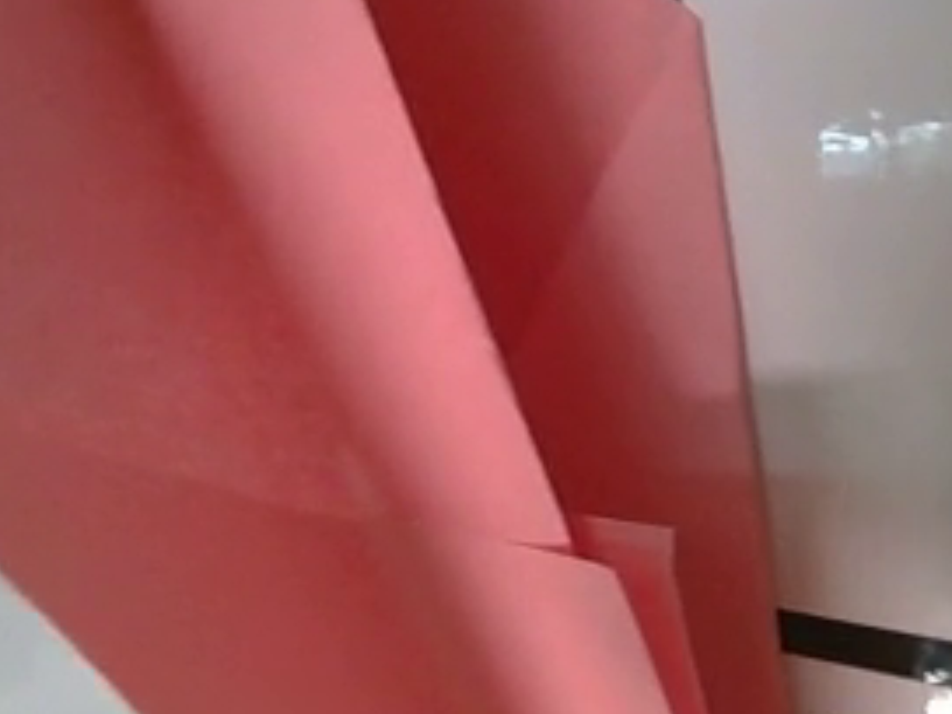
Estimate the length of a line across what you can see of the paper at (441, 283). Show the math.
Actual size ≈ 8.0 cm
Edge pixels: (72, 637), (699, 37)
Apparent size = √((699 − 72)² + (637 − 37)²) = 868 px
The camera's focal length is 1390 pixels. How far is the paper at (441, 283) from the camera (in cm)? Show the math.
Depth = focal length × actual size / apparent size = 1390 × 8.0 / 868 = 12.8 cm
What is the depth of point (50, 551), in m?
0.130
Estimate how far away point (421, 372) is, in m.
0.124
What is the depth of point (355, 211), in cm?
12.5
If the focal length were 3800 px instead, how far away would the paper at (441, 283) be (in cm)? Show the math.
Depth = focal length × actual size / apparent size = 3800 × 8.0 / 868 = 35.0 cm
